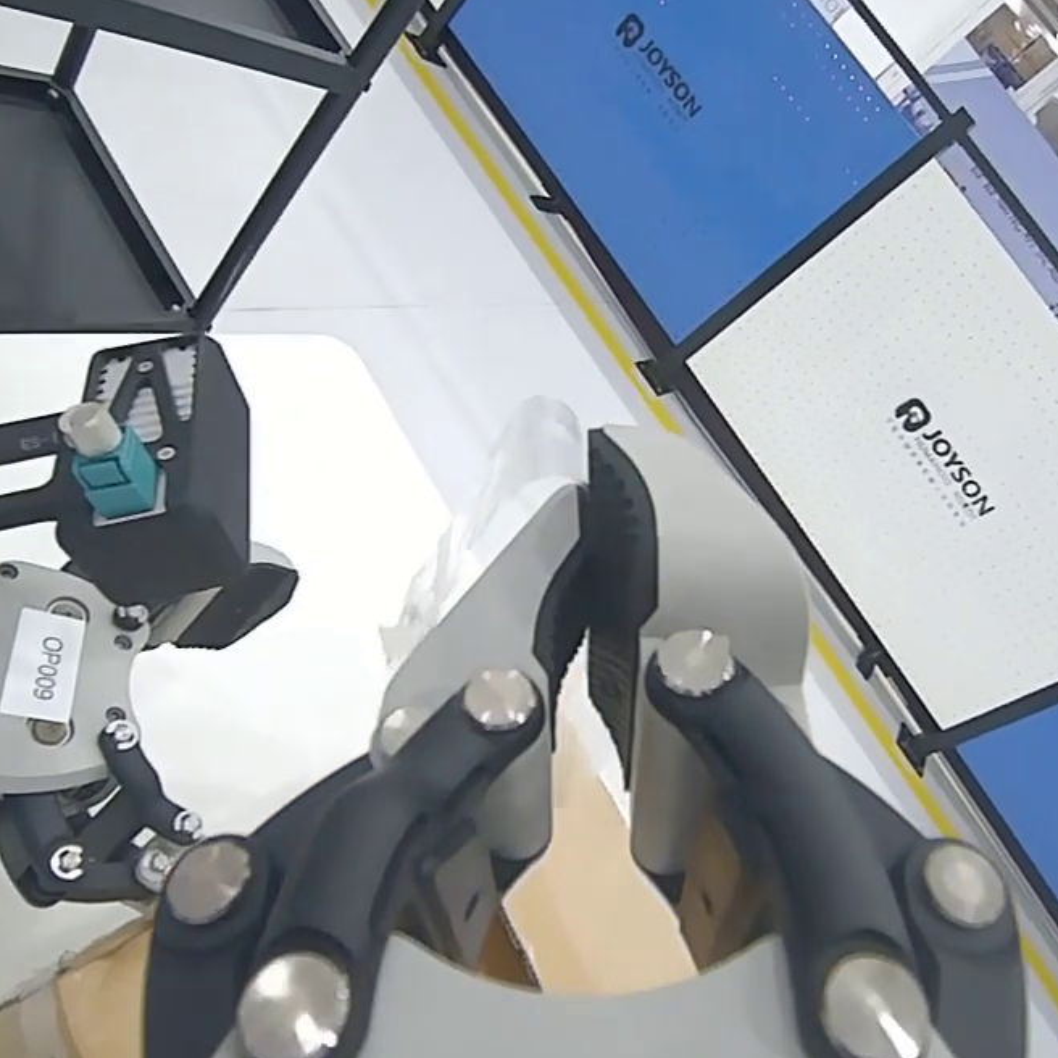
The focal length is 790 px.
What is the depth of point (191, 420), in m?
0.190
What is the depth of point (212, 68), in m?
1.799
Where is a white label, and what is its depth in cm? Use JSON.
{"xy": [44, 644], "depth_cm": 23.5}
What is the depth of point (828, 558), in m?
2.504
